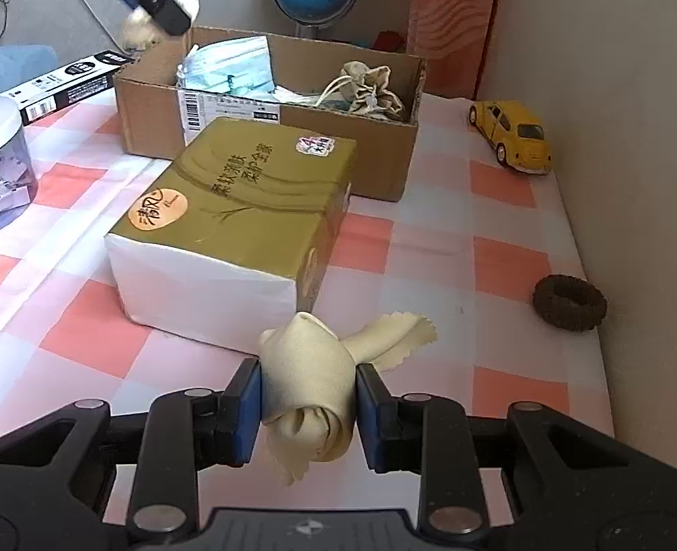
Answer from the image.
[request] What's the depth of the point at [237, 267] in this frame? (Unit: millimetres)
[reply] 209 millimetres
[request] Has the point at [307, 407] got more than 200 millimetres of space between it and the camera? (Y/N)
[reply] N
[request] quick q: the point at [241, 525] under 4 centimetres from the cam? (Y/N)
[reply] N
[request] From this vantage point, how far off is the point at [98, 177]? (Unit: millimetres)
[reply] 352 millimetres
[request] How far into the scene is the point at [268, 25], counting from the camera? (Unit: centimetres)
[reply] 124.8 centimetres
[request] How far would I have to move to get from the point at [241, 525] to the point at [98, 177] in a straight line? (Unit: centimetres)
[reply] 35.9 centimetres
